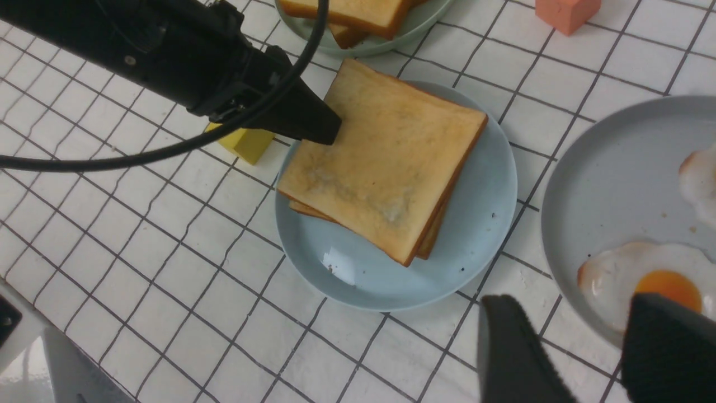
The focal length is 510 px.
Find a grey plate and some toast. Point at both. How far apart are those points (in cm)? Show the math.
Grey plate: at (612, 195), depth ≈ 35.4 cm
Toast: at (373, 179), depth ≈ 36.6 cm
Gap across the image ≈ 16.6 cm
Depth gap = 36.6 - 35.4 = 1.2 cm
Total distance = √(gap across the image² + depth gap²) = √(16.6² + 1.2²) = 16.6 cm
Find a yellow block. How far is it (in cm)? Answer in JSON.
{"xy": [247, 141], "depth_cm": 43.8}
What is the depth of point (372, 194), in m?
0.363
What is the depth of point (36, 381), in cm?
42.2
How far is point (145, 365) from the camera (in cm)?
42.0
